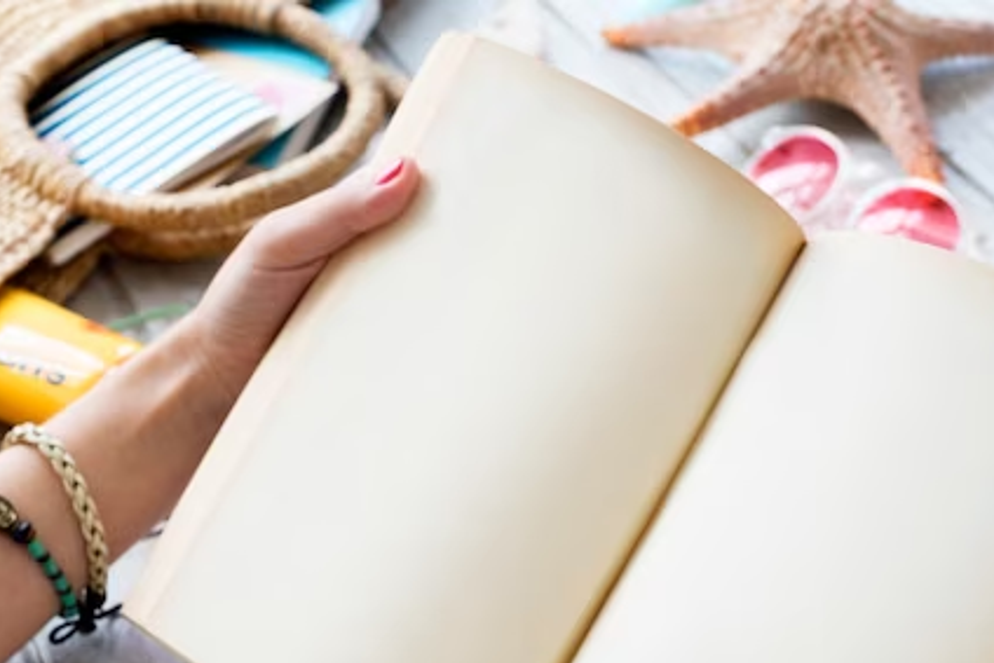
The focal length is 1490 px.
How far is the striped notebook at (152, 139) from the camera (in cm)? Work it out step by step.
Endpoints: (47, 255), (274, 111)
Physical size ~ 16.0 cm
Apparent size = sqrt((274 - 47)**2 + (255 - 111)**2) = 269 px
Distance from the camera = focal length * physical size / apparent size = 1490 * 16.0 / 269 = 88.6 cm
